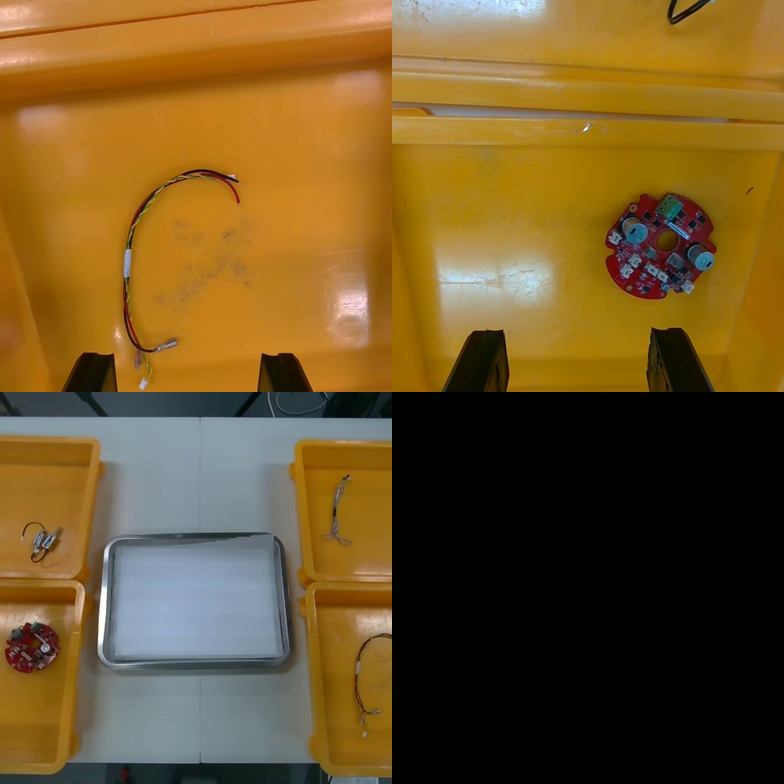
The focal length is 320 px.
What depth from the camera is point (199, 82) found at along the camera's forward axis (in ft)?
0.69

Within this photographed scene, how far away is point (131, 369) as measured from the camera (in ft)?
0.86

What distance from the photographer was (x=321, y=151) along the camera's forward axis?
22.3 centimetres

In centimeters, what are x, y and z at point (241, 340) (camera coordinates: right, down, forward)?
(3.7, 11.9, 26.0)

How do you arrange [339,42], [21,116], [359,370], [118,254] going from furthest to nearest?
[359,370] > [118,254] > [21,116] > [339,42]

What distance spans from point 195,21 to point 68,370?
0.906ft

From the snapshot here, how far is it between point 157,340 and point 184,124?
172mm

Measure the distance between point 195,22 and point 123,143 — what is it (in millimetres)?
98

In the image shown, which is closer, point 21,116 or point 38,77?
point 38,77

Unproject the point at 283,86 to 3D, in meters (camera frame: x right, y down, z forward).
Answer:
(0.057, -0.071, 0.212)

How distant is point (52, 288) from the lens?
244 millimetres

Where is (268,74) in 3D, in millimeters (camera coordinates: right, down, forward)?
(46, -78, 210)

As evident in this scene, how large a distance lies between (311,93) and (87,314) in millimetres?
231

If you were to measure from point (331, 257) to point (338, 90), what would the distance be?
0.12m

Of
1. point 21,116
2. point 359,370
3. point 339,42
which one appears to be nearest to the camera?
point 339,42

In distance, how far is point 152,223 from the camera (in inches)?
9.17

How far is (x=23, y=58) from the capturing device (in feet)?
0.48

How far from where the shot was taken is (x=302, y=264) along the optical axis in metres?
0.24

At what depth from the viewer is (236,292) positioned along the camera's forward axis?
0.816 feet

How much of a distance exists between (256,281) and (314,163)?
3.84 inches

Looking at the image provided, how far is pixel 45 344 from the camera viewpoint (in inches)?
10.10

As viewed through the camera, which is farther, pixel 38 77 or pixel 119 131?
pixel 119 131

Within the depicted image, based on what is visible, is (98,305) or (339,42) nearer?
(339,42)
